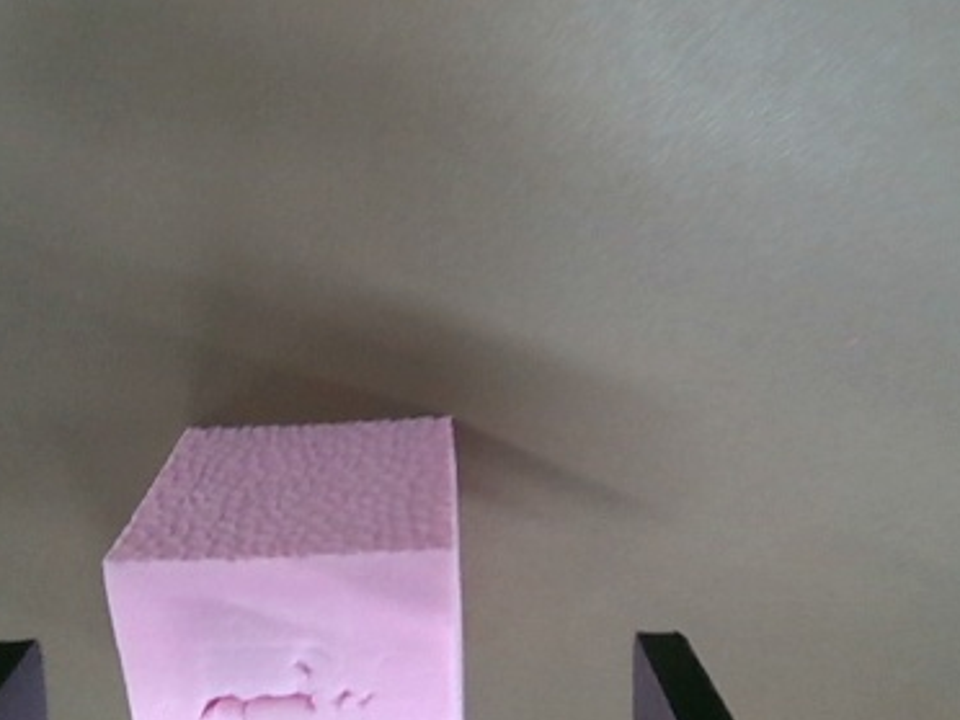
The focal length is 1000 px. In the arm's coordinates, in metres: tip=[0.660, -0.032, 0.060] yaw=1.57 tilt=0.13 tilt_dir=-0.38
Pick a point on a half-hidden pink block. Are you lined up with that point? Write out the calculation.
Half-hidden pink block: pixel (282, 571)
Spot straight below the gripper: (340, 654)
Error right in the image ≈ -0.008 m
Error up in the image ≈ 0.018 m
Image right, in the arm's axes = (cos(yaw), sin(yaw)) = (cos(1.57), sin(1.57)) = (0.001, 1.000)
Image up, in the arm's axes = (-sin(yaw), cos(yaw)) = (-1.000, 0.001)
Move = error right × image right + error up × image up = -0.008 × (0.001, 1.000) + 0.018 × (-1.000, 0.001) = (-0.018, -0.008) m
New position = tip + move = (0.660, -0.032) + (-0.018, -0.008) = (0.642, -0.040) m
Length of the move = √((-0.018)² + (-0.008)²) = 0.01970 m
Lined up (within 0.02 m)? 0.01970 < 0.02, so yes
